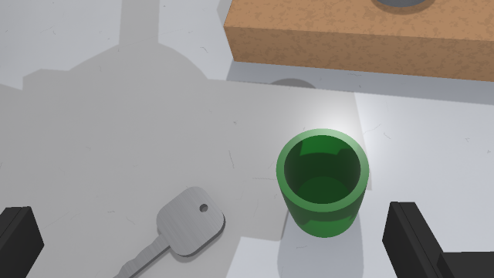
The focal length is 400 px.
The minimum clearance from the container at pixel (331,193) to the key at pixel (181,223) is 2.9 cm.
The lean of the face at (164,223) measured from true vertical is 90 deg.
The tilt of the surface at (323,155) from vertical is 2 deg.
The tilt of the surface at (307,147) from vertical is 1 deg.
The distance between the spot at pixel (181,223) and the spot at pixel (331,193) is 6.7 cm.
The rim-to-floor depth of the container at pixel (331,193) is 3.5 cm.
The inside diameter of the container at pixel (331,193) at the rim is 2.7 cm.
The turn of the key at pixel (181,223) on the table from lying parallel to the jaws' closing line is 37 deg.
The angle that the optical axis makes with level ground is 59 deg.
